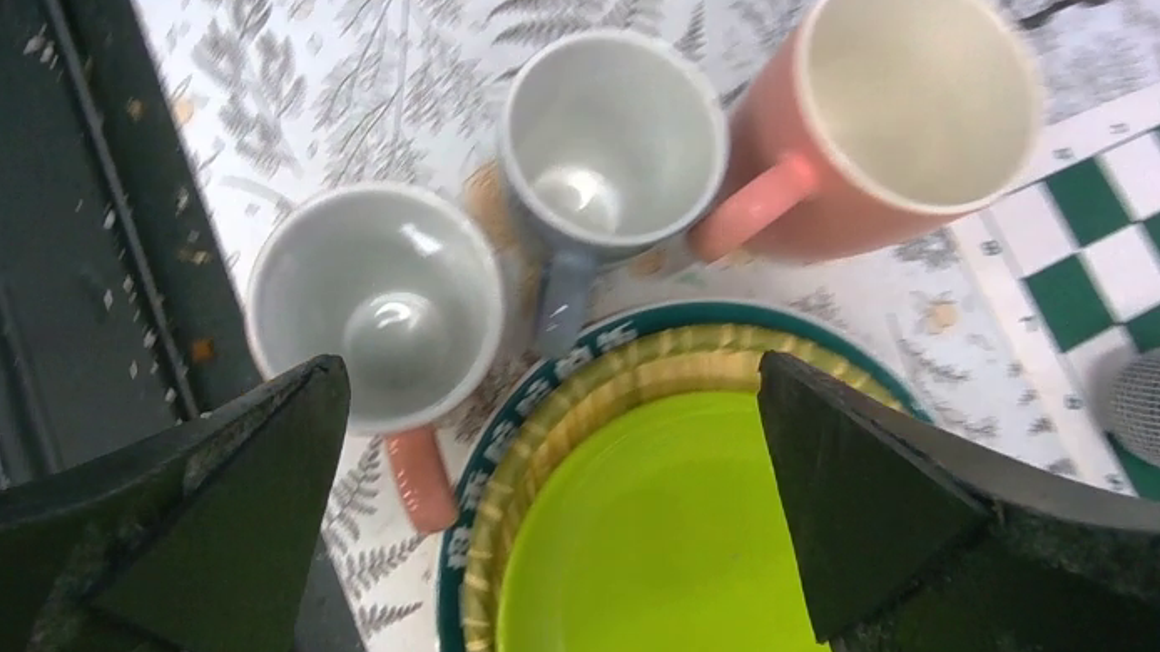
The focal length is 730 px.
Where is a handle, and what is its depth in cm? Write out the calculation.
Location: (786, 181)
Edges: (694, 253), (809, 164)
Apparent size = √((809 - 694)² + (253 - 164)²) = 145 px
Actual size ≈ 4.4 cm
Distance from the camera = focal length · actual size / apparent size = 730 · 4.4 / 145 = 22.2 cm
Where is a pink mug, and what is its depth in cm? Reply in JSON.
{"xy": [890, 112], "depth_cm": 26.1}
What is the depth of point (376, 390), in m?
0.215
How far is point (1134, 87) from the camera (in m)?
0.357
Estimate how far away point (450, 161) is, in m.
0.299
